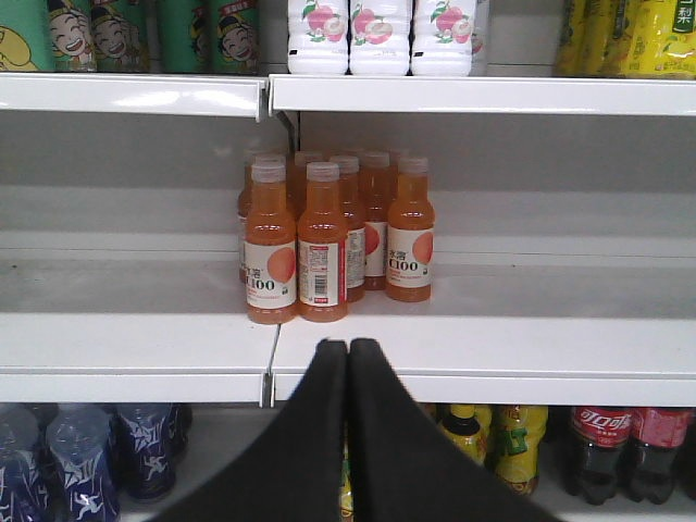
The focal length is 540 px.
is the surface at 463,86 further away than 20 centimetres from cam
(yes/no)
yes
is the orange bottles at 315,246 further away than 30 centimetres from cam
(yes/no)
yes
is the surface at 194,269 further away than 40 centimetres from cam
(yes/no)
yes
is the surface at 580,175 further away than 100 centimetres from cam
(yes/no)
no
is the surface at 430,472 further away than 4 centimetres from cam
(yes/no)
yes
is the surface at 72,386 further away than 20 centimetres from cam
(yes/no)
yes
